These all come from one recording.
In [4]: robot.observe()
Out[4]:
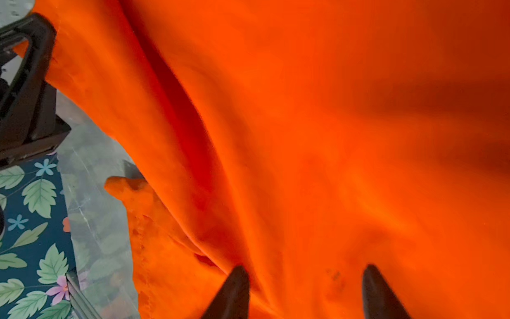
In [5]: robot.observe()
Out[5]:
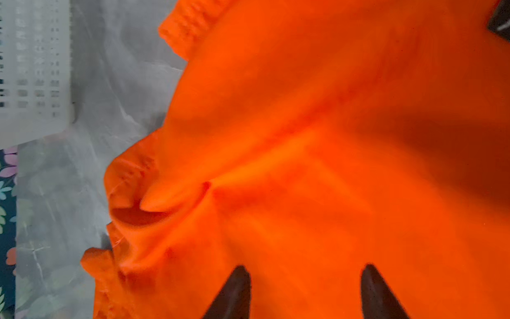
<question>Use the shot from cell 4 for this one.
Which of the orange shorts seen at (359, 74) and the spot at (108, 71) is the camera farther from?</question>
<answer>the spot at (108, 71)</answer>
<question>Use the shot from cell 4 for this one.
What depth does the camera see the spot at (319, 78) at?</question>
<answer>5 inches</answer>
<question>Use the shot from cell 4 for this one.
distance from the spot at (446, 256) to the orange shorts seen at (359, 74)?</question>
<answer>3 inches</answer>
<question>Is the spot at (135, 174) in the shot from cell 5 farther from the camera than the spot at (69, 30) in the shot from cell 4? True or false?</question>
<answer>true</answer>
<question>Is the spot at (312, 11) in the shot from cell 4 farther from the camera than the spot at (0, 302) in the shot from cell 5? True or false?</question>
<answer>false</answer>
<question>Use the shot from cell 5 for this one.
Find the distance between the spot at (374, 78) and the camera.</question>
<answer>5 inches</answer>
